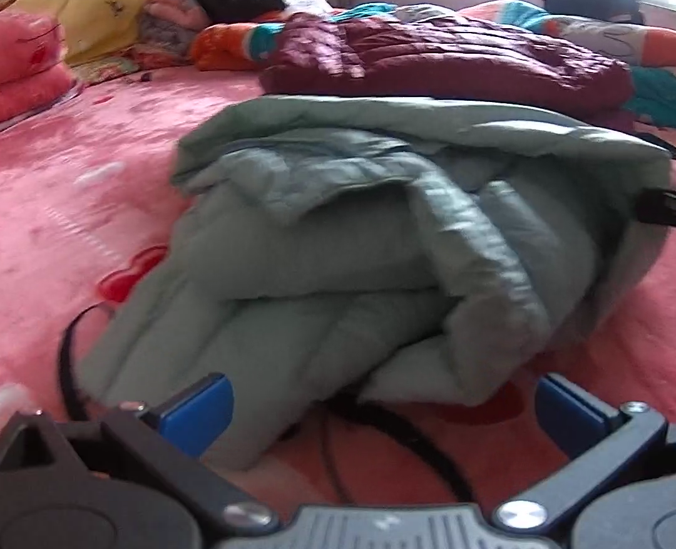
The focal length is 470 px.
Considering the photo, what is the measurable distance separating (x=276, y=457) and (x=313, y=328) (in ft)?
0.215

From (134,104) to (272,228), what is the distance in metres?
0.931

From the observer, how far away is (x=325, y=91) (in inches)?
19.79

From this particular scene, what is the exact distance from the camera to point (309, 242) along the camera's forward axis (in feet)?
0.666

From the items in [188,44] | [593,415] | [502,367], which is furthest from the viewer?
[188,44]

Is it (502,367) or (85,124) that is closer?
(502,367)

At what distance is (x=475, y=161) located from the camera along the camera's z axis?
22.5 cm

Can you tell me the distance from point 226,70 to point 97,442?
4.388ft

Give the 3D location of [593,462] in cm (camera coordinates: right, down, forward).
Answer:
(4.4, 3.4, 6.8)

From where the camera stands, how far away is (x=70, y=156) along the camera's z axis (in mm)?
670

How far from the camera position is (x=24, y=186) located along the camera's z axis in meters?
0.565

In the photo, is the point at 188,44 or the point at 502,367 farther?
the point at 188,44

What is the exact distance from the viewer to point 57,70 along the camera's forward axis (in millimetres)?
1034

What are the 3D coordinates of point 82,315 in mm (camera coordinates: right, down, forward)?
(-190, 30, 308)

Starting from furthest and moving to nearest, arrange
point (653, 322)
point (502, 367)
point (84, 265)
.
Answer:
point (84, 265)
point (653, 322)
point (502, 367)

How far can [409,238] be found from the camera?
20.2cm

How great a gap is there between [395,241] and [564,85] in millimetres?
448

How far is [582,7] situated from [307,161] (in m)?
1.147

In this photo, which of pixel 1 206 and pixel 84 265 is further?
pixel 1 206

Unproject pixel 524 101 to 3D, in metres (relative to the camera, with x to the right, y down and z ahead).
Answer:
(0.222, -0.210, 0.506)

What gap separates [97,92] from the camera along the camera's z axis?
1159 mm

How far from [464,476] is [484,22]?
2.305ft

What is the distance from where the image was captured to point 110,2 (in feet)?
4.832
